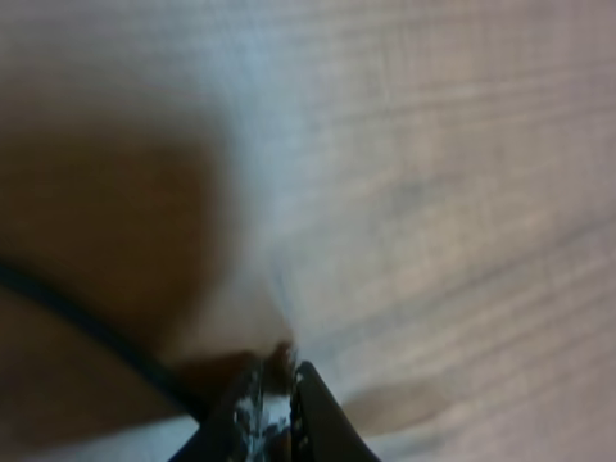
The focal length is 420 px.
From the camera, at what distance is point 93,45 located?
0.244 ft

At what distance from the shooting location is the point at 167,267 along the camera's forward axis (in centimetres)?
8.5

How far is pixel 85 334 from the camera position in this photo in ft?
0.268

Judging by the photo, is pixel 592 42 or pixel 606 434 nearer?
pixel 592 42

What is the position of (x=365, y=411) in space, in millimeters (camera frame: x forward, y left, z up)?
(108, -15, -46)

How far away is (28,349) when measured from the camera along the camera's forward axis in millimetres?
79

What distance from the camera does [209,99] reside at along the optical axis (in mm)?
83

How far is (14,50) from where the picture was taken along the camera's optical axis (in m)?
0.070

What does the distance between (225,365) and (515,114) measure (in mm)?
93

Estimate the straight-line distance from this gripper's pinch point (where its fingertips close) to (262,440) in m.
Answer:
0.015

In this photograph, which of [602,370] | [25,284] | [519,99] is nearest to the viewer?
[25,284]

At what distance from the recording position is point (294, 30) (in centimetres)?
8.6

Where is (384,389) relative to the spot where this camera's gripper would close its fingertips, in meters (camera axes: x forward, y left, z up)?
(0.014, -0.026, -0.007)

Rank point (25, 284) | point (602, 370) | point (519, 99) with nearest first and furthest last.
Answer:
1. point (25, 284)
2. point (519, 99)
3. point (602, 370)

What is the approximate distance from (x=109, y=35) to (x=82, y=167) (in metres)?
0.025

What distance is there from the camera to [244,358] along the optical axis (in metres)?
0.094

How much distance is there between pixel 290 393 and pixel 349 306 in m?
0.025

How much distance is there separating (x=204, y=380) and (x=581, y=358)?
0.113m

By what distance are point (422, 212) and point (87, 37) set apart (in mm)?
80

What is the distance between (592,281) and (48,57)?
14.8cm

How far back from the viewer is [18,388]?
79 millimetres

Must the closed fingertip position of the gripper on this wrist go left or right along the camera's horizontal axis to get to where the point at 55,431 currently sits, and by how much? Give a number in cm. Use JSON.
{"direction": "left", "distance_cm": 4.6}

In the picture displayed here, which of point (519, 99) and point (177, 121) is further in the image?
point (519, 99)

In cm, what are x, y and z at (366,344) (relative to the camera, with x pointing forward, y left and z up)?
(10.4, -1.4, -2.8)

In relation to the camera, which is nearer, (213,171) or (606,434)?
(213,171)

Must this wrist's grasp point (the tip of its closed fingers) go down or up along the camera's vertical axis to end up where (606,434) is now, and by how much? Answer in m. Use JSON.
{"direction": "down", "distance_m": 0.032}

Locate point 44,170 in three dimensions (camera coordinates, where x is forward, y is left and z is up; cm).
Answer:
(7.5, 4.9, 1.1)
